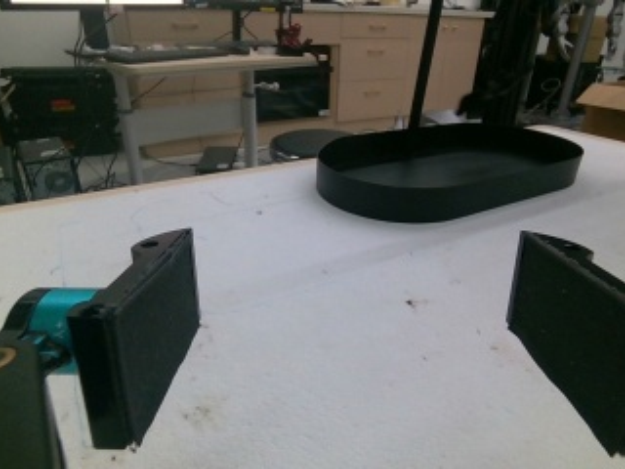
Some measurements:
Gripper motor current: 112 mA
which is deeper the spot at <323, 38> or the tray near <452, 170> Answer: The spot at <323, 38>.
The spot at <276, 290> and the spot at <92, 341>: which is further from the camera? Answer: The spot at <276, 290>.
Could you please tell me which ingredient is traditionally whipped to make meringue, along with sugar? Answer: Egg whites
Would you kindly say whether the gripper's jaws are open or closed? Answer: The gripper's jaws are open.
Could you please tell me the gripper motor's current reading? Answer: The gripper motor current is 112 mA.
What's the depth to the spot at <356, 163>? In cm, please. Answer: ~45.1 centimeters.
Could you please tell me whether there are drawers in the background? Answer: Yes, there are.
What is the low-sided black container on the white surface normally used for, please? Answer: Holding or carrying items
